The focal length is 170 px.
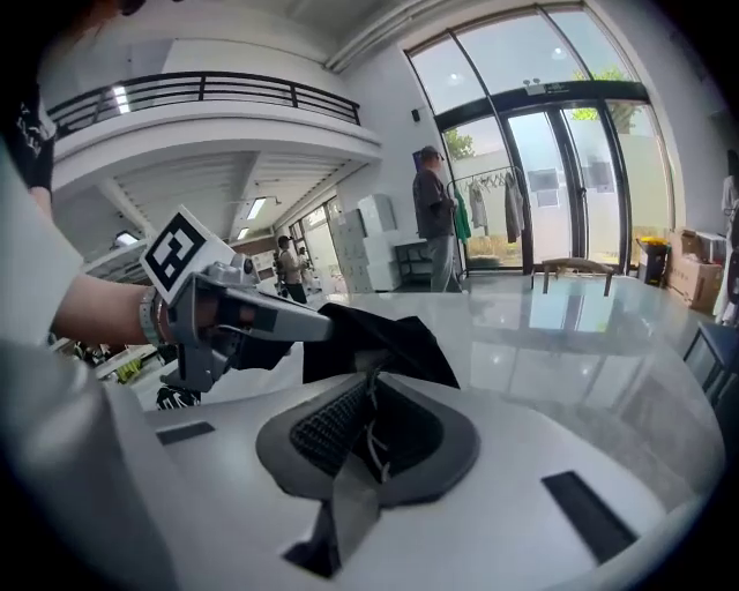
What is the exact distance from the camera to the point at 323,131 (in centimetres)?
185.9

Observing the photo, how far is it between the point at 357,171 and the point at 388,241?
1.731 m

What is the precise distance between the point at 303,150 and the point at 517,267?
11.503 feet

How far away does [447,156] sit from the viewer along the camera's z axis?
7.218 feet

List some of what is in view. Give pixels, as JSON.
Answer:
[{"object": "thin white cord", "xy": [371, 441]}]

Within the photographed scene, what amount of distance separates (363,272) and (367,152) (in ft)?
7.267

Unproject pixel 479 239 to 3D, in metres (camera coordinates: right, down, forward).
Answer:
(1.700, -0.807, 2.407)

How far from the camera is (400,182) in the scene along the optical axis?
2.689 metres

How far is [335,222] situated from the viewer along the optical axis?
346.6cm

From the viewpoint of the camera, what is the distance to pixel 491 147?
178.7cm

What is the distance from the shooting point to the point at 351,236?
3346 mm

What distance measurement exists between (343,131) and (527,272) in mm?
3432

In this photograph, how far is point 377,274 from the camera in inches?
123.44

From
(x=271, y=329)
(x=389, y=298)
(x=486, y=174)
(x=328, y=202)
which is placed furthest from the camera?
(x=328, y=202)

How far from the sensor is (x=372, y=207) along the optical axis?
2.790 m

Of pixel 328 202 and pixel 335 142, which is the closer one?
pixel 335 142

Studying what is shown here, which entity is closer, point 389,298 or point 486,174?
point 389,298

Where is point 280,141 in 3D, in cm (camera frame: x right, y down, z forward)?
(-105.1, -174.1, 151.8)
